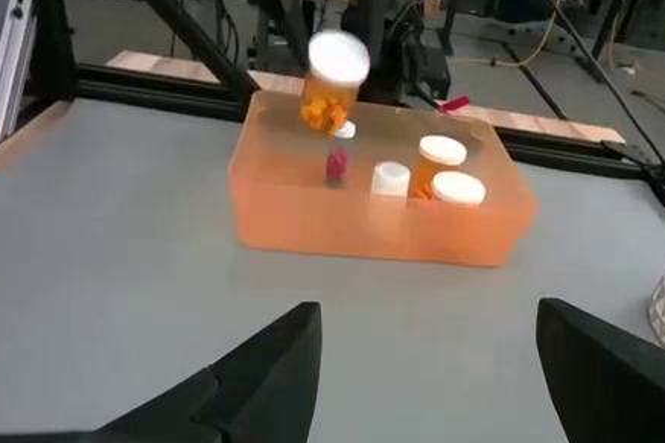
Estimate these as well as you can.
Prompt: left or right for the orange bin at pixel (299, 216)
Response: Left

Prompt: what move, relative to the hand itself, reaches the white round cap at pixel (340, 61)
Measure in m.
Response: Left by 0.047 meters, up by 0.052 meters and forward by 0.258 meters

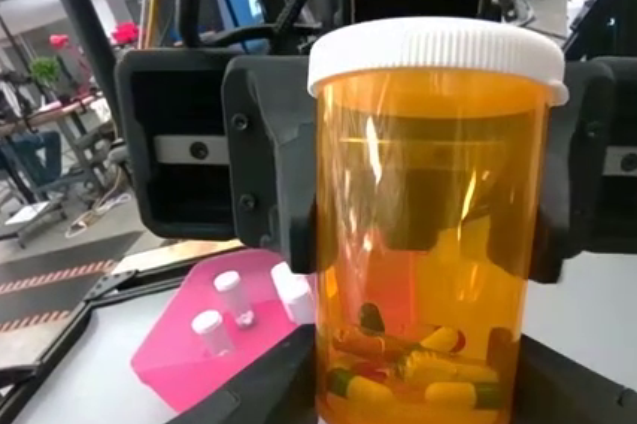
Prompt: what move, relative to the hand itself, reaches the white cap at pixel (402, 42)
Measure in m.
Response: Left by 0.004 meters, up by 0.062 meters and back by 0.017 meters

